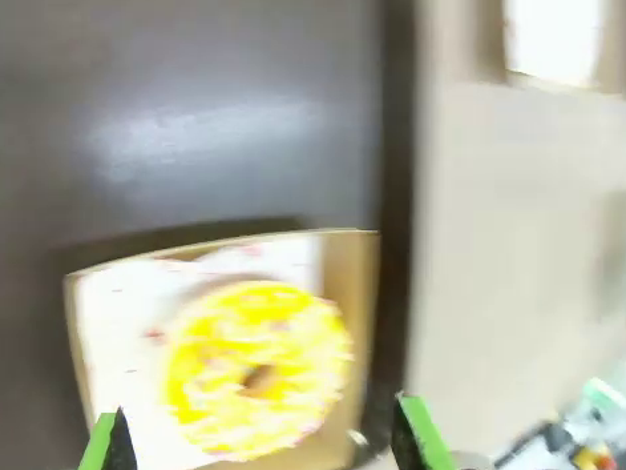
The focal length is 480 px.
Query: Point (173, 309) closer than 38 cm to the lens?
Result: yes
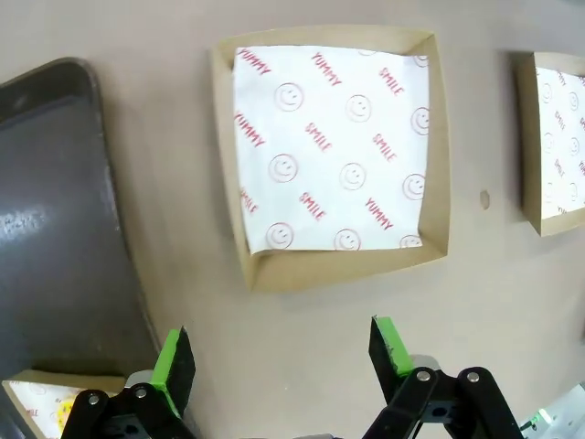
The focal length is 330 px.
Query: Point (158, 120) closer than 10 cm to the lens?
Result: no
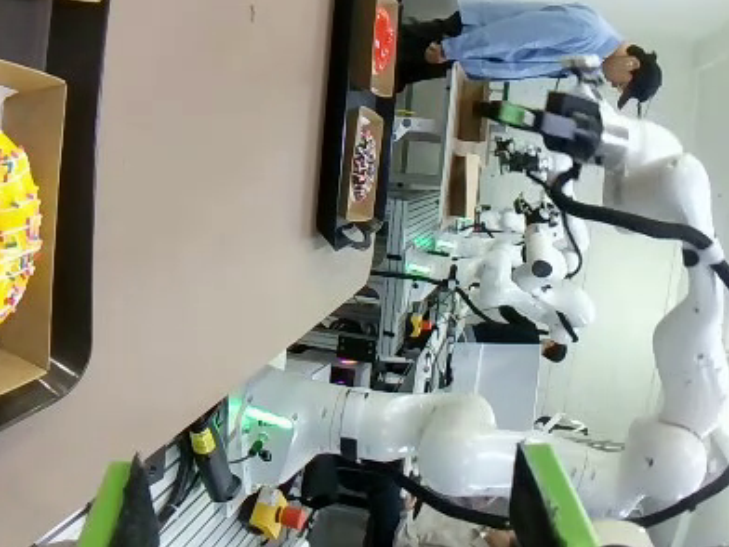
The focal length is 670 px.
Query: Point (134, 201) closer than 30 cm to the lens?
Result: no
